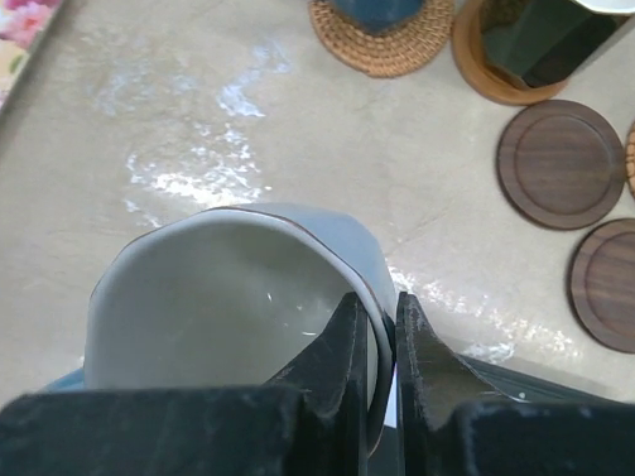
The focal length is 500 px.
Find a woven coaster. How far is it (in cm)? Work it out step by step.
Location: (393, 53)
Edges: (322, 43), (450, 23)
Span in pixels = √((450 − 322)² + (43 − 23)²) = 130 px
Real span ≈ 8.9 cm
Distance = focal length × real span / span in pixels = 500 × 8.9 / 130 = 34.2 cm
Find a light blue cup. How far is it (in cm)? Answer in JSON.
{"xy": [210, 301], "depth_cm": 16.5}
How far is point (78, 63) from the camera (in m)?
0.322
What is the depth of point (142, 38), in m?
0.327
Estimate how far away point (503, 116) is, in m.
0.340
